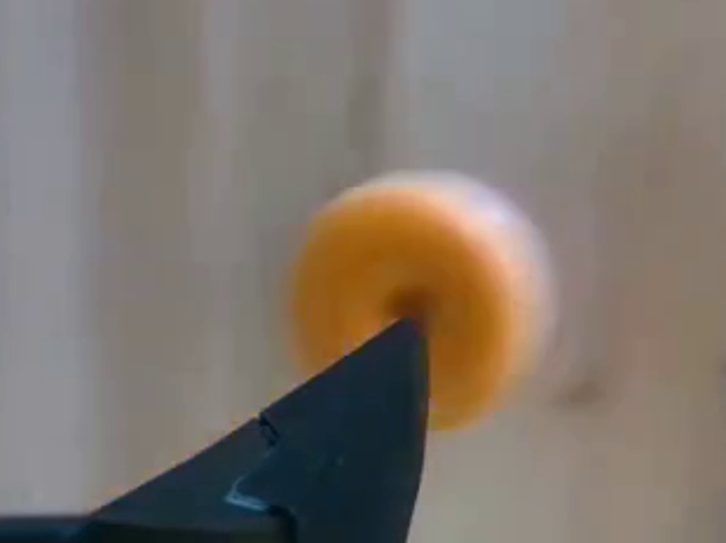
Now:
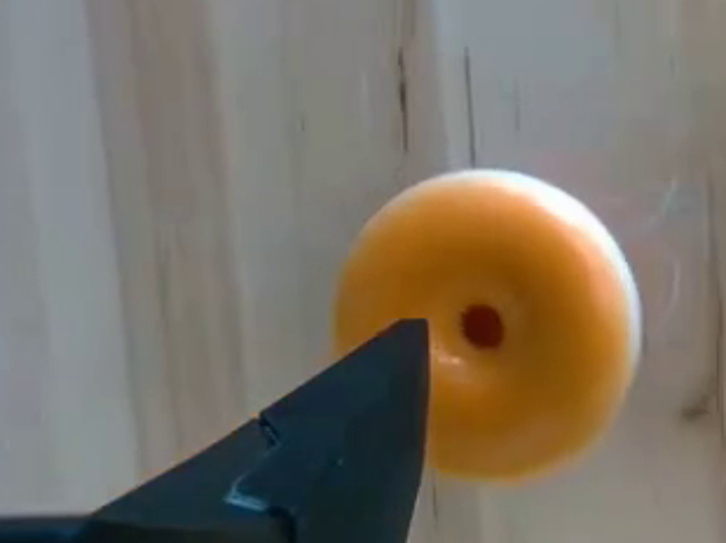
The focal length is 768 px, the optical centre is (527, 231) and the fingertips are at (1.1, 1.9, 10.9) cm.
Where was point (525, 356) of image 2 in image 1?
[450, 341]
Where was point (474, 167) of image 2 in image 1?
[421, 166]
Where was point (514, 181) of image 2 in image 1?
[456, 181]
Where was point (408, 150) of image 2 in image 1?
[361, 148]
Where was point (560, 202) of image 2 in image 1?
[495, 202]
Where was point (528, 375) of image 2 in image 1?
[448, 358]
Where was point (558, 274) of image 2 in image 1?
[489, 267]
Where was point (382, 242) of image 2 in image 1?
[336, 231]
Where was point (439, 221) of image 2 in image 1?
[389, 215]
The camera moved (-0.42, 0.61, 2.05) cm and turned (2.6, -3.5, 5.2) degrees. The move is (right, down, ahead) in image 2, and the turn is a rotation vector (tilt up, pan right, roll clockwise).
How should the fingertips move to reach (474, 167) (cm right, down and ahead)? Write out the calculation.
Match in image 1: (421, 166)
Lens distortion: small
With the camera's turn undone = (421, 166) rotated by (-2.6, 3.5, -5.2) degrees = (465, 209)
Disparity in y = 209 - 167 = 42 px
Pixels from centre = 209 - 231 = -22 px
Depth = (focal length * move down - pixels from centre * move ahead) / disparity = (768 * 0.61 - (-22) * 2.05) / 42 = (468.48 - (-45.1)) / 42 = 513.58 / 42 = 12.2 cm
Right of the camera = (x - centre x) * depth / focal length = (474 - 527) * 12.2 / 768 = -0.8 cm
Down from the camera = (y - centre y) * depth / focal length = (167 - 231) * 12.2 / 768 = -1.0 cm
Offset = (right, down, depth) - fingertips = (-0.8, -1.0, 12.2) - (1.1, 1.9, 10.9) = (-1.9, -2.9, 1.3) cm
Between the fingers? no
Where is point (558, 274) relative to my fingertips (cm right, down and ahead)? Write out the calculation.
Match in image 1: (489, 267)
Lens distortion: small
With the camera's turn undone = (489, 267) rotated by (-2.6, 3.5, -5.2) degrees = (541, 303)
Disparity in y = 303 - 274 = 29 px
Pixels from centre = 303 - 231 = 72 px
Depth = (focal length * move down - pixels from centre * move ahead) / disparity = (768 * 0.61 - 72 * 2.05) / 29 = (468.48 - 147.6) / 29 = 320.88 / 29 = 11.1 cm
Right of the camera = (x - centre x) * depth / focal length = (558 - 527) * 11.1 / 768 = 0.4 cm
Down from the camera = (y - centre y) * depth / focal length = (274 - 231) * 11.1 / 768 = 0.6 cm
Offset = (right, down, depth) - fingertips = (0.4, 0.6, 11.1) - (1.1, 1.9, 10.9) = (-0.7, -1.3, 0.2) cm
Between the fingers? maybe
